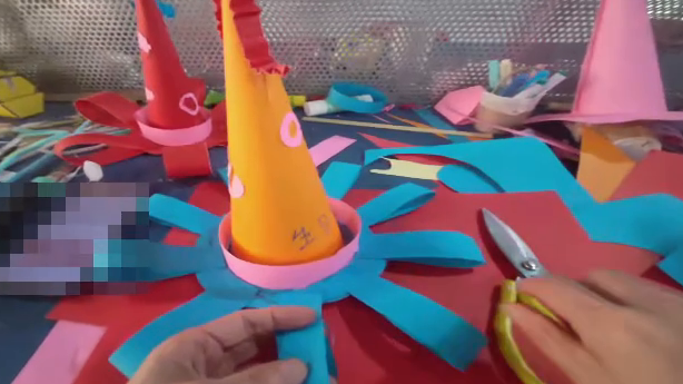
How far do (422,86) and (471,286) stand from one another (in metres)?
0.49

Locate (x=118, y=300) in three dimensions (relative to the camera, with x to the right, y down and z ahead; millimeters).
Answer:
(-170, 110, 250)

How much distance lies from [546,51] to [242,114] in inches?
26.78

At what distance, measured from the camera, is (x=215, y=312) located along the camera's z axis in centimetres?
23.2

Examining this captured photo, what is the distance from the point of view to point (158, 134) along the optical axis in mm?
447

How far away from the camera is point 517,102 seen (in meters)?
0.48

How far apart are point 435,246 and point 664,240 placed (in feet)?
0.65

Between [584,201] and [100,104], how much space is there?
602 millimetres

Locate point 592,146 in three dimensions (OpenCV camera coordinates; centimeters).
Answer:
(28.1, -7.0, 44.8)

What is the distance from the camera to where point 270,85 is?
0.581 feet

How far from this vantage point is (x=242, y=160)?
0.20m

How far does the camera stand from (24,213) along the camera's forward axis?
1.060ft

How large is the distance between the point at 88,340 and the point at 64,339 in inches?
0.68

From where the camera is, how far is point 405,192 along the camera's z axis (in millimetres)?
363

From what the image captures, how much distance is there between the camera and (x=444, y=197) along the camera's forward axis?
0.39 m

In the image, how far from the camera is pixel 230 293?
252 millimetres

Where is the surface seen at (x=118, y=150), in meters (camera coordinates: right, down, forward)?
(-0.291, -0.071, 0.415)
